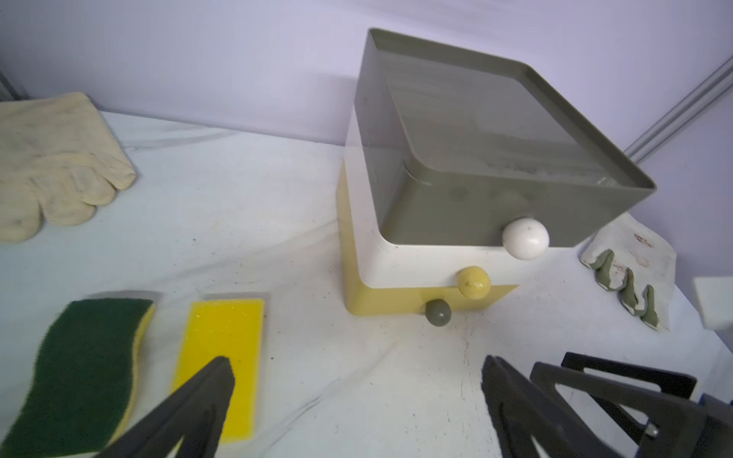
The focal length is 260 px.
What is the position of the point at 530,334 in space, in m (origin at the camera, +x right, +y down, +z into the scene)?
(0.230, 0.139, 0.349)

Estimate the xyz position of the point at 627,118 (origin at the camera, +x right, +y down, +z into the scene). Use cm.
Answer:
(56.1, -20.7, 53.9)

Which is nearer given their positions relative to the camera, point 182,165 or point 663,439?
point 663,439

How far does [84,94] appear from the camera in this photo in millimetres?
414

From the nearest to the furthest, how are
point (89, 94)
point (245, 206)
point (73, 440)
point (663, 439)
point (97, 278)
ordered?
point (663, 439) < point (73, 440) < point (97, 278) < point (245, 206) < point (89, 94)

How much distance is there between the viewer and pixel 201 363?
23.3 centimetres

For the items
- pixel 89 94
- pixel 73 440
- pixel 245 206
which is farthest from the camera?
pixel 89 94

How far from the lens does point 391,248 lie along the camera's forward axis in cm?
20.3

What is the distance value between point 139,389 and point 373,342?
22.3 centimetres

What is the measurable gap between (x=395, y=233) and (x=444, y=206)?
0.039 metres

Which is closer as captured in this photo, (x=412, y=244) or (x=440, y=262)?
(x=412, y=244)

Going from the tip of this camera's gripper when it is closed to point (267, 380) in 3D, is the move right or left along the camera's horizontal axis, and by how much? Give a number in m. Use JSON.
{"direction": "left", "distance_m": 0.092}

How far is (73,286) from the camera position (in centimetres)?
26.5

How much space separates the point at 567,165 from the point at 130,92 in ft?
2.012

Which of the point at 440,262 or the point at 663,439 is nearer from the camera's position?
the point at 663,439

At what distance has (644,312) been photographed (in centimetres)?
40.1

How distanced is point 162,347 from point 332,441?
18.4 cm

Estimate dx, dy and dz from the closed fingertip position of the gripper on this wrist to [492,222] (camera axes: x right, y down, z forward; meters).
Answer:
(0.096, -0.052, 0.093)

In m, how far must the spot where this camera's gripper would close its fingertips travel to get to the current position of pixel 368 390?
0.205

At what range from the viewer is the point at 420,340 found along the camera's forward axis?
310mm

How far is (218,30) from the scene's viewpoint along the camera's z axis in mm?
378

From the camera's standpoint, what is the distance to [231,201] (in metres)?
0.368

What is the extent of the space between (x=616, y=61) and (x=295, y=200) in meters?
0.602

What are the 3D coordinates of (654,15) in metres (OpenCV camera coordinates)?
(0.466, -0.309, 0.406)

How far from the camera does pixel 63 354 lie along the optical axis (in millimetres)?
215

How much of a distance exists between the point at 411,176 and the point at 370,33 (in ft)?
0.610

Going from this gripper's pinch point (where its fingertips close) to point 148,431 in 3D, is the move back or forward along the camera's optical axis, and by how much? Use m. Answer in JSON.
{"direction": "back", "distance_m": 0.033}
